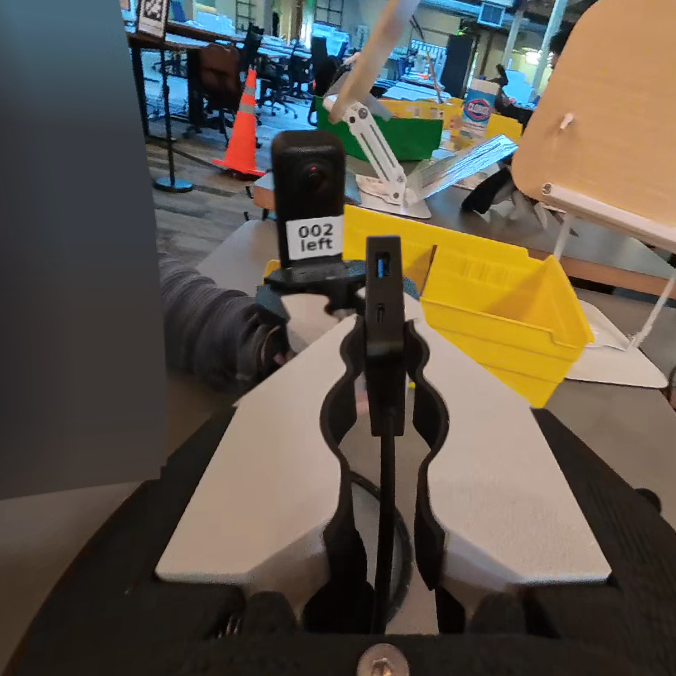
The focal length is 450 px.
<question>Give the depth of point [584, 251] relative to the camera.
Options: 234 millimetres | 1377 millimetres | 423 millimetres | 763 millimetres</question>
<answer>763 millimetres</answer>
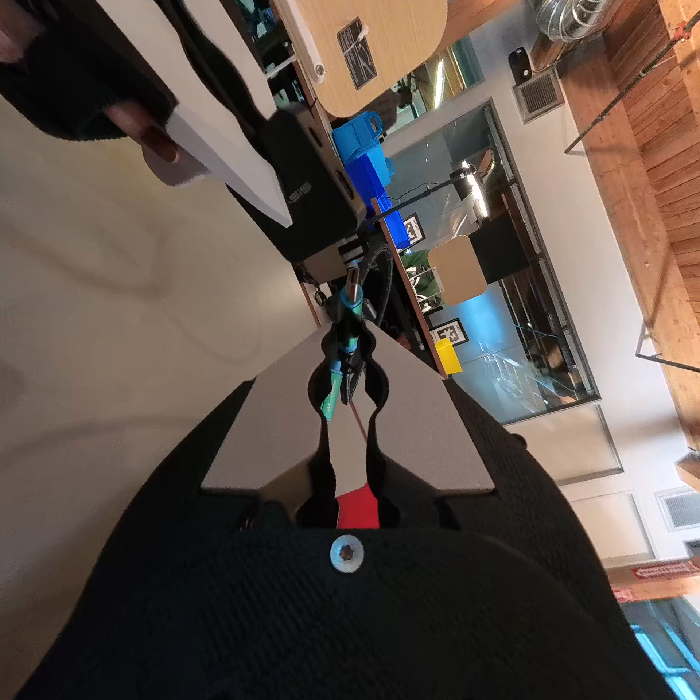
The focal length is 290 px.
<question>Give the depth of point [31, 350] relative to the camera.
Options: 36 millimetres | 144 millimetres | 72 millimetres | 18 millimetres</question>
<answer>144 millimetres</answer>
